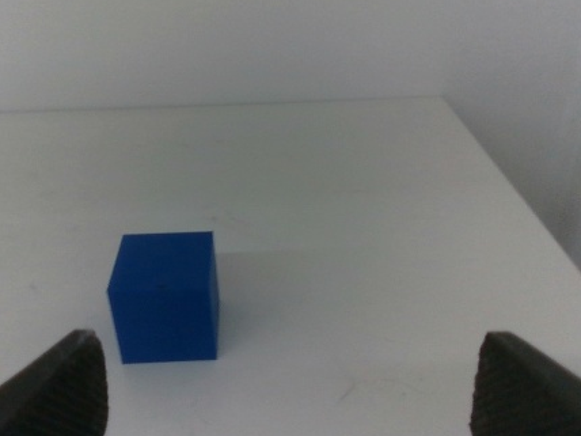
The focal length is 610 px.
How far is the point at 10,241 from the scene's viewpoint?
1.360 feet

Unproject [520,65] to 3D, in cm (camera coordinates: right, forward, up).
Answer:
(23.1, 63.6, 15.3)

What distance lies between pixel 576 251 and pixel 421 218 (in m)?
0.307

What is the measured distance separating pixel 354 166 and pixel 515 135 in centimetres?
25.2

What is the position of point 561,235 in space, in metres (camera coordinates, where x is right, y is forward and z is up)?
(0.297, 0.701, -0.019)

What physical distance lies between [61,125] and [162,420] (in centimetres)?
38.2

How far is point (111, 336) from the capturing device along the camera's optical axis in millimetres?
337

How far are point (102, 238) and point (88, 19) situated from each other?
0.264m

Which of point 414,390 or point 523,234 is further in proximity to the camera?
point 523,234

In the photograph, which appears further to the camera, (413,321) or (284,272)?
(284,272)

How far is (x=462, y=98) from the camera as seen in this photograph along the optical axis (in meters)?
0.649

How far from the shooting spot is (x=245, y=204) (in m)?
0.460

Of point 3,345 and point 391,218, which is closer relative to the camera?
point 3,345

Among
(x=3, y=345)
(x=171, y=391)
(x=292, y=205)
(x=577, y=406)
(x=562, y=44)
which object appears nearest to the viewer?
(x=577, y=406)

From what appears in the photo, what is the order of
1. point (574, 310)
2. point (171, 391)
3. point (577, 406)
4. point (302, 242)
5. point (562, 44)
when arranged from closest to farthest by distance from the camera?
1. point (577, 406)
2. point (171, 391)
3. point (574, 310)
4. point (302, 242)
5. point (562, 44)

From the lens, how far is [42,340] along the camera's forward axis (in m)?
0.334

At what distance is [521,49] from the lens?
24.70 inches

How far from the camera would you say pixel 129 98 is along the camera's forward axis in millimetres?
617

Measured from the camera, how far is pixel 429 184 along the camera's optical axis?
0.487 metres

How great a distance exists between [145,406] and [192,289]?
0.202 feet

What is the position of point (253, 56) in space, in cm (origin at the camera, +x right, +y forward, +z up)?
(-3.7, 60.7, 16.1)

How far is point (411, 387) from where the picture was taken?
0.309 meters

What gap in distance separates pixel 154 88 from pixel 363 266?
1.084ft
